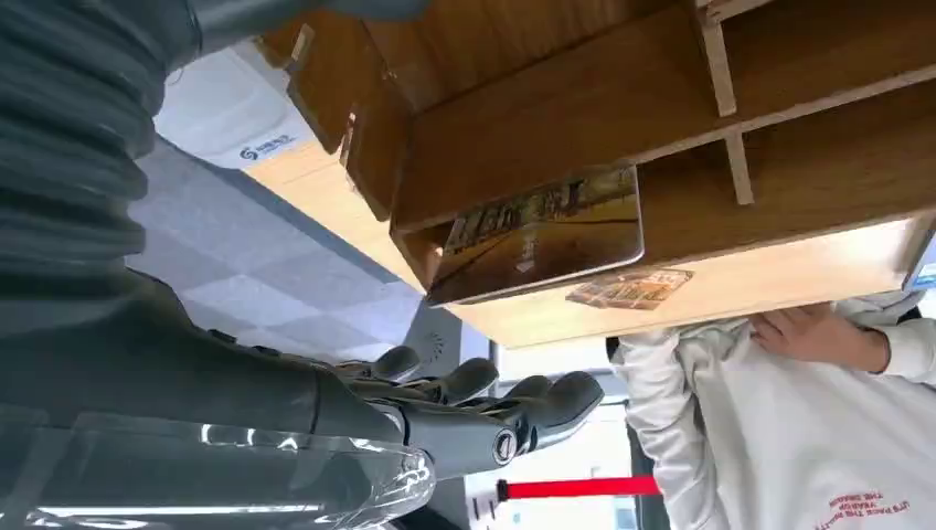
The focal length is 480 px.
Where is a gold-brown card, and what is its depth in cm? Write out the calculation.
Pixel: (541, 230)
Edge pixels: (439, 263), (641, 209)
Apparent size = √((641 - 439)² + (263 - 209)²) = 209 px
Real size ≈ 5.4 cm
Distance from the camera = focal length · real size / apparent size = 480 · 5.4 / 209 = 12.4 cm
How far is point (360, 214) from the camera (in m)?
0.363
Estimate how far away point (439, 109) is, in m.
0.177
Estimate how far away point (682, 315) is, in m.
0.521
